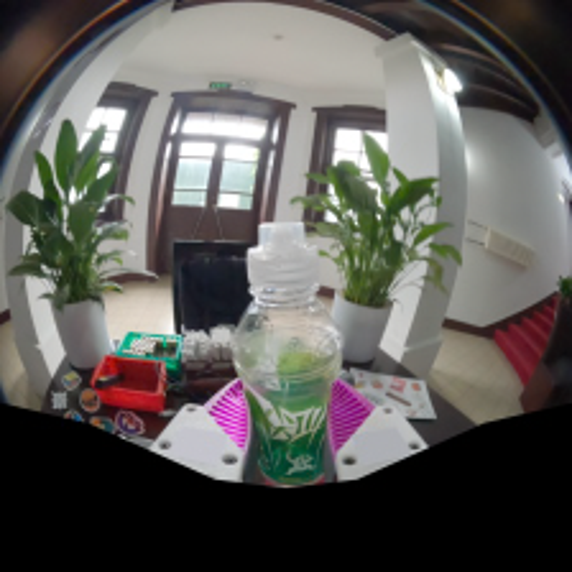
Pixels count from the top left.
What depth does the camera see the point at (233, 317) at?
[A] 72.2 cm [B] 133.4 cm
A
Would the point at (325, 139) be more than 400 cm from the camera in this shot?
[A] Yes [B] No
B
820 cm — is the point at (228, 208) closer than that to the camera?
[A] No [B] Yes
B
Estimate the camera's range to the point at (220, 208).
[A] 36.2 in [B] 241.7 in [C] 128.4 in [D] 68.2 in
C
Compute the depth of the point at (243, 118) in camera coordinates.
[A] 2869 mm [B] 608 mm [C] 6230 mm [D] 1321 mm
A
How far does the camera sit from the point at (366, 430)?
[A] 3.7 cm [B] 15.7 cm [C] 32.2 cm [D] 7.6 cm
D
